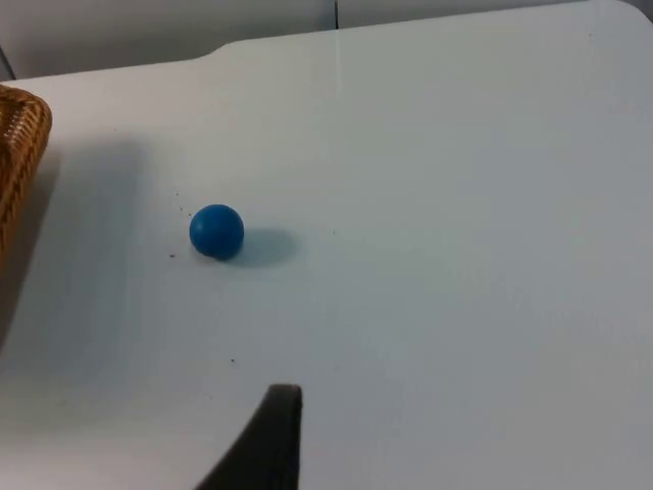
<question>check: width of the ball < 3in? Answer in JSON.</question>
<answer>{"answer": true}</answer>
